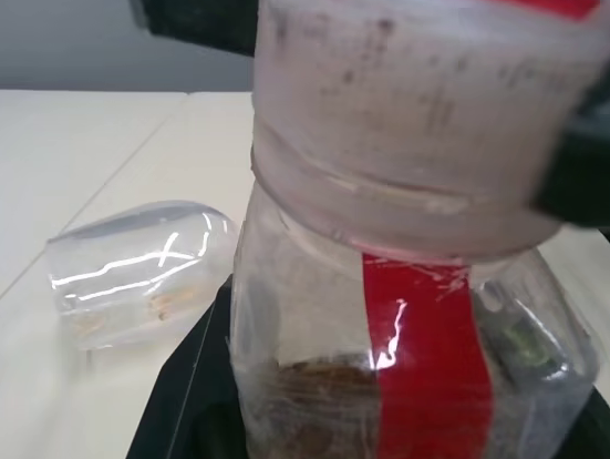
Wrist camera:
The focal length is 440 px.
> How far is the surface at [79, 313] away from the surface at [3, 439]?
about 61 mm
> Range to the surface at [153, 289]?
about 223 mm
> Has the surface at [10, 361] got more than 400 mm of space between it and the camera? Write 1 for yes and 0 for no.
0
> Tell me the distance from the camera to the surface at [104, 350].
about 225 mm
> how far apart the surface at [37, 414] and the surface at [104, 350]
about 39 mm
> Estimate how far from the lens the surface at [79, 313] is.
about 220 mm
